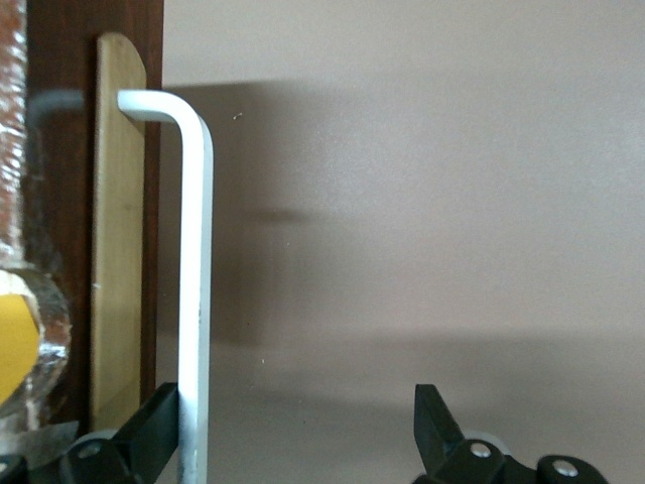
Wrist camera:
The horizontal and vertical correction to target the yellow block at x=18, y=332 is 84 mm to the left and 40 mm up.
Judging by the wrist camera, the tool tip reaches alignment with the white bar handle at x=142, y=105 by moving up.
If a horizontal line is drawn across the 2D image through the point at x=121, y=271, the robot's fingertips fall below it.
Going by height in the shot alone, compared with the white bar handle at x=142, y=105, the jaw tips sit lower.
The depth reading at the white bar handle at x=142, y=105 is 141 mm.
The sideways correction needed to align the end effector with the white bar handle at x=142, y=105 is 56 mm to the left.
